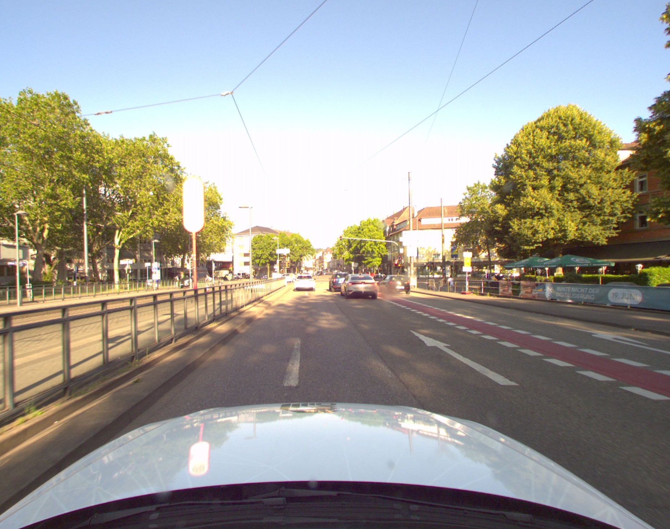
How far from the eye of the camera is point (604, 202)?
3756 cm

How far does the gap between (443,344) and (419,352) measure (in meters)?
1.06

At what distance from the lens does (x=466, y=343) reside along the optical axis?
780cm

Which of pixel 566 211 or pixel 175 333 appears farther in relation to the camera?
pixel 566 211

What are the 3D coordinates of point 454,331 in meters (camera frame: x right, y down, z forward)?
(3.05, 1.73, 9.26)

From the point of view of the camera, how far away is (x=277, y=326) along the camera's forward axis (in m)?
9.69

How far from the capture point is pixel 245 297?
1361 centimetres

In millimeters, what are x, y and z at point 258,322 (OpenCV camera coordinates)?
(-2461, 1813, 10540)

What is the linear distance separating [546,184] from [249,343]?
123 feet

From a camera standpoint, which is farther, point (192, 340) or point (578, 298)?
point (578, 298)

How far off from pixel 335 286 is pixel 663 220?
18.4 meters

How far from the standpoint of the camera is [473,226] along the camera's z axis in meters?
59.6

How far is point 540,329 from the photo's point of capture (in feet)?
31.7

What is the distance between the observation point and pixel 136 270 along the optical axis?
66.9 meters

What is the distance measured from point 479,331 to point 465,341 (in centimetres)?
144

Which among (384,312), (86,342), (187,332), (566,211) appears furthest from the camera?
(566,211)

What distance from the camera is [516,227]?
121 ft

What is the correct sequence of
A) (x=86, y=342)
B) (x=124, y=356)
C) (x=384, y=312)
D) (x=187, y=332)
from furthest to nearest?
(x=384, y=312) → (x=187, y=332) → (x=86, y=342) → (x=124, y=356)

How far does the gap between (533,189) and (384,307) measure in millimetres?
28118

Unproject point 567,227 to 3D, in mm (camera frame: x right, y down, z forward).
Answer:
(21512, -3364, 34552)

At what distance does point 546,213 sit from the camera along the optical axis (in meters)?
35.7

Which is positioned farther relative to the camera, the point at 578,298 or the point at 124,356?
the point at 578,298

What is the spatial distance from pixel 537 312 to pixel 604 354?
294 inches
